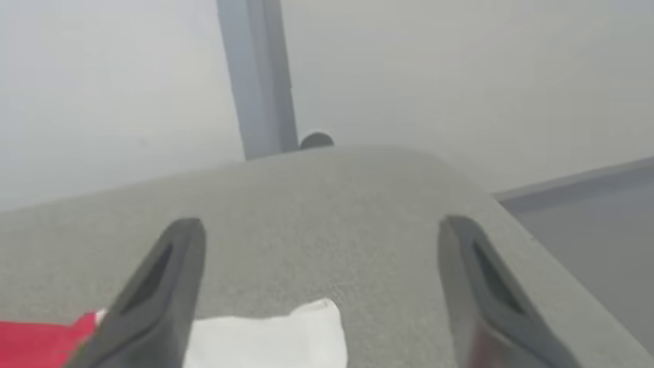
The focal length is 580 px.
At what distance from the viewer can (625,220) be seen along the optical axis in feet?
3.012

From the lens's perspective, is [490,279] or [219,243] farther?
[219,243]

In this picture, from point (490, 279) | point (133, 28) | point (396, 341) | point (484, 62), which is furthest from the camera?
point (484, 62)

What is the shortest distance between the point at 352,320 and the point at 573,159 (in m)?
0.666

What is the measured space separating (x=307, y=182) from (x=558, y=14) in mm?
477

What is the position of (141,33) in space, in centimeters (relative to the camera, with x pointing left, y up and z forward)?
(18.2, 14.7, 54.8)

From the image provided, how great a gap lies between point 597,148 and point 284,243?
0.667 m

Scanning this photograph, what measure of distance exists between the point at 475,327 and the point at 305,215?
0.968ft

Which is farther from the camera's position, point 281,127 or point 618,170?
point 618,170

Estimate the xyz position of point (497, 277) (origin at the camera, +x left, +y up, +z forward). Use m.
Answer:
(-0.026, -0.014, 0.092)

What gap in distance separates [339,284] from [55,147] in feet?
1.298

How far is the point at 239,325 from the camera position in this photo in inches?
11.65

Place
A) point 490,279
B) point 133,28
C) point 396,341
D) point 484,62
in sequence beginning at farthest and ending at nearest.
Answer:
1. point 484,62
2. point 133,28
3. point 396,341
4. point 490,279

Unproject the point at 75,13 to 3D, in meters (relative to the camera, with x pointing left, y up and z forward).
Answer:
(0.236, 0.159, 0.519)

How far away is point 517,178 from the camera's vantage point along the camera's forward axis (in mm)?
846

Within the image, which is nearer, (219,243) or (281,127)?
(219,243)

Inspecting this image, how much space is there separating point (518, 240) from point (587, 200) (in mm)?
671

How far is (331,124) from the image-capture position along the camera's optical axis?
702mm

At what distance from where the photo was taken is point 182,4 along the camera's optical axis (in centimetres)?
54.5

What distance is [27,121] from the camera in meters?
0.560

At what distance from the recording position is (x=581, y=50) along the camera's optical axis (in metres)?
0.755

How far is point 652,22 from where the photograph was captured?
76.4 centimetres

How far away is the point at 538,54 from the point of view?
738 millimetres
